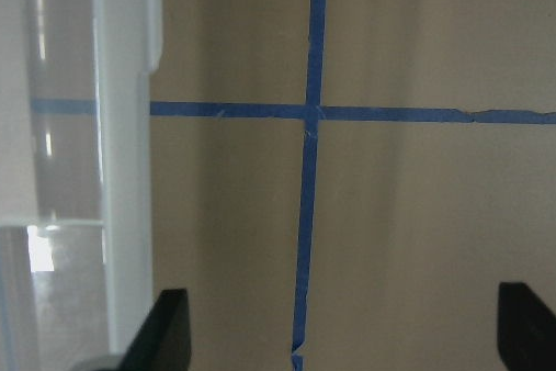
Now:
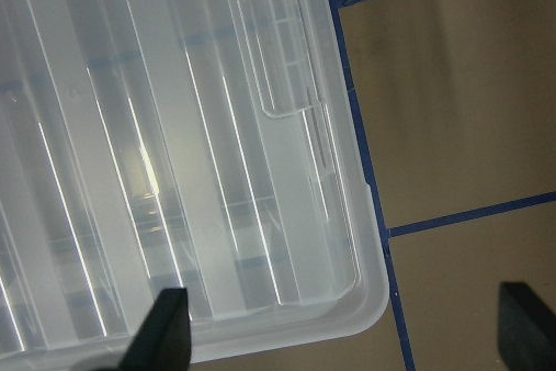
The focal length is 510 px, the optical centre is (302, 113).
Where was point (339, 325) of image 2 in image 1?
out of view
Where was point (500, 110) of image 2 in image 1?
[172, 285]
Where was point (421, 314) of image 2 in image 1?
out of view
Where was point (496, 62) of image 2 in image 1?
[175, 228]
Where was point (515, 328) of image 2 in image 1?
on the gripper
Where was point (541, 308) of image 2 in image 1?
on the gripper
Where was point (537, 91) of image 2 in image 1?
[224, 273]
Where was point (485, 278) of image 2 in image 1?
out of view
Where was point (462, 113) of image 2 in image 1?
hidden
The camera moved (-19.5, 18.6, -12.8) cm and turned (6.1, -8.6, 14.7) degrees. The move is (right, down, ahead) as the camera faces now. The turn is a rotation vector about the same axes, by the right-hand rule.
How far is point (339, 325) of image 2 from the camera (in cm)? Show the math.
In image 1: out of view, so can't triangulate
Depth ≈ 35.7 cm
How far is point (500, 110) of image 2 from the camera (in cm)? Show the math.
In image 1: (172, 285)
Lens distortion: small
Corrected for the turn = (172, 285) rotated by (-6.1, 8.6, -14.7) degrees = (302, 362)
Parallax in y = 362 - 110 = 252 px
Pixels from centre = 362 - 113 = 249 px
Depth = (focal length × move down - pixels from centre × move ahead) / parallax = (510 × 18.6 - 249 × (-12.8)) / 252 = (9486 - (-3187.2)) / 252 = 12673.2 / 252 = 50.3 cm
